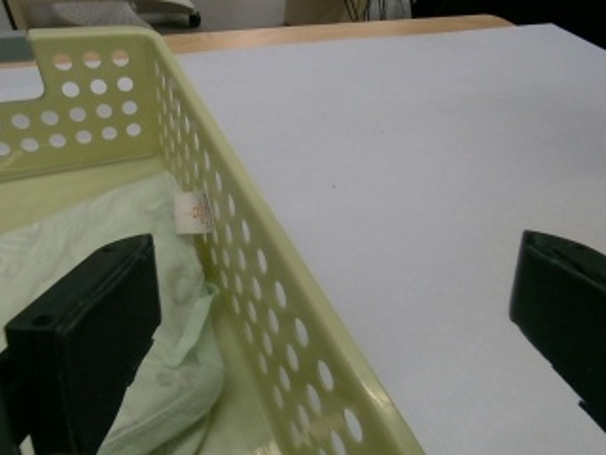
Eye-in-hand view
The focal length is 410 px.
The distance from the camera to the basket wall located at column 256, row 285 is 0.155 meters.
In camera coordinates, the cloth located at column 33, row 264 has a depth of 0.178 meters.
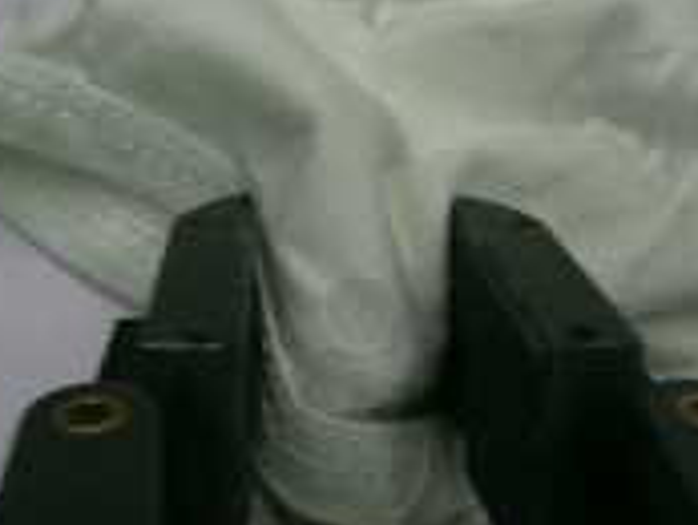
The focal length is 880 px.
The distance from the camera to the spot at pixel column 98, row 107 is 0.095 meters.
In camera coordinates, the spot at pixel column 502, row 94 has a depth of 0.100 meters.
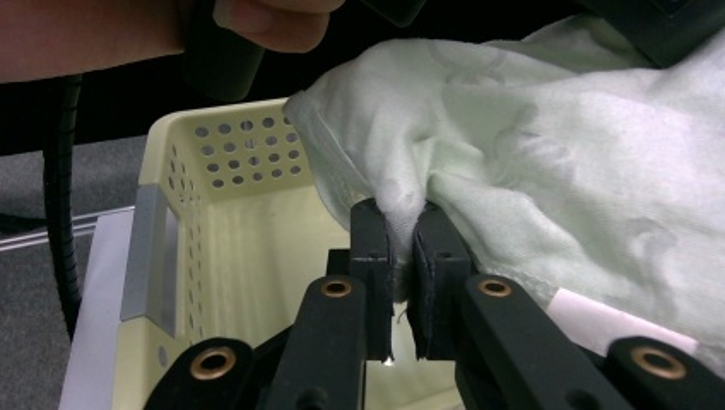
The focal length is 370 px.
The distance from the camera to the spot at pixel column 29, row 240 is 1.088 meters.
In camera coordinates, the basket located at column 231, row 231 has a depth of 0.279 meters.
